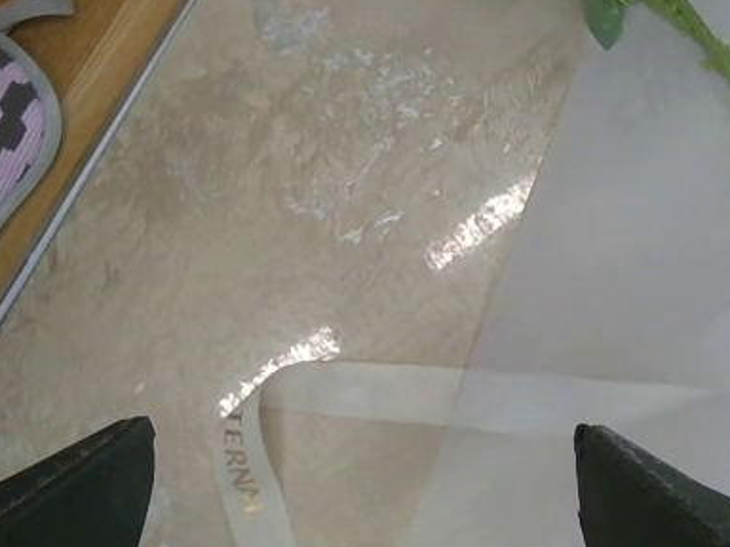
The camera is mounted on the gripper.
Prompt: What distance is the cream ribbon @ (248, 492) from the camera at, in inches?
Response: 12.3

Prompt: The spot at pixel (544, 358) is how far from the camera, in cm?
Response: 31.1

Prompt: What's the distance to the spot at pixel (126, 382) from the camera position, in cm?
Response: 32.9

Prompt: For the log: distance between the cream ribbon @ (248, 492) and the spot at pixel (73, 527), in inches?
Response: 8.2

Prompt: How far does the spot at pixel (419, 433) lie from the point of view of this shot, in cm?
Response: 31.4

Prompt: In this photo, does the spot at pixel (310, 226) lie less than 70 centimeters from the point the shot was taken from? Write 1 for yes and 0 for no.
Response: 1

